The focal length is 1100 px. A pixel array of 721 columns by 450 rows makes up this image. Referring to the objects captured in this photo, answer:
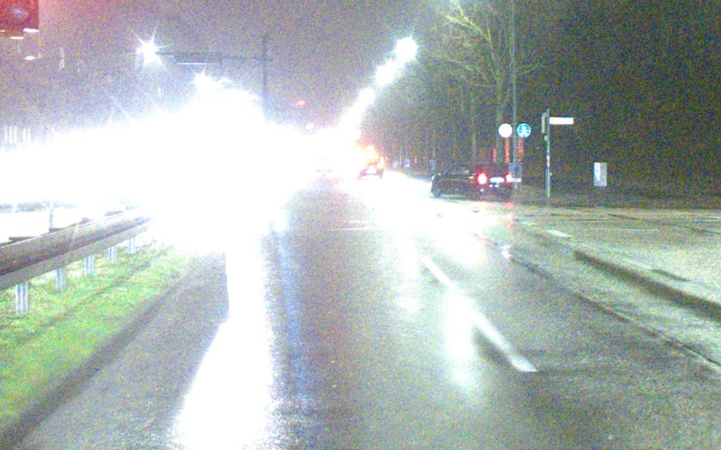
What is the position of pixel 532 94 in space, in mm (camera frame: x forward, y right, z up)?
(52499, 8212, 5943)

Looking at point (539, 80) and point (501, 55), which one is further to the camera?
point (501, 55)

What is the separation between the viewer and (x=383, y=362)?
28.6ft

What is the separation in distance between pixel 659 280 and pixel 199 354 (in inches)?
297

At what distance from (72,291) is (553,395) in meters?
5.04

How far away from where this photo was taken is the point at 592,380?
315 inches

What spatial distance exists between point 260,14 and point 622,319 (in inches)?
1276

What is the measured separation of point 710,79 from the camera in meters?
62.2

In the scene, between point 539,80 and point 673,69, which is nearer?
point 539,80

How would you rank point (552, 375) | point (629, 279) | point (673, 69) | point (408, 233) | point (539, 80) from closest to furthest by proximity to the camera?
point (552, 375) < point (629, 279) < point (408, 233) < point (539, 80) < point (673, 69)

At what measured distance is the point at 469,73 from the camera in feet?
173

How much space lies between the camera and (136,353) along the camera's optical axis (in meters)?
8.85

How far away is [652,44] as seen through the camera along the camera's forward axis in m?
69.0

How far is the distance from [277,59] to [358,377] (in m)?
34.7

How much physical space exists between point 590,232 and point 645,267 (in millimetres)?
6793

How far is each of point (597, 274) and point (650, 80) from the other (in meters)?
52.4

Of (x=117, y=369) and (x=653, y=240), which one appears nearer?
(x=117, y=369)

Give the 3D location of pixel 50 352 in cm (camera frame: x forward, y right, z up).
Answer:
(776, -216, -84)

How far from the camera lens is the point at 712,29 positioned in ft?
178

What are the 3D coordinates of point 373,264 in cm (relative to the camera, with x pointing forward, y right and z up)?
(1616, 19, -55)

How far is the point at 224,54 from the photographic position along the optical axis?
148 feet

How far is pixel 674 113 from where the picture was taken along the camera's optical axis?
64310 mm

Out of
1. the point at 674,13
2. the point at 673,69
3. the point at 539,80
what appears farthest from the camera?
the point at 674,13
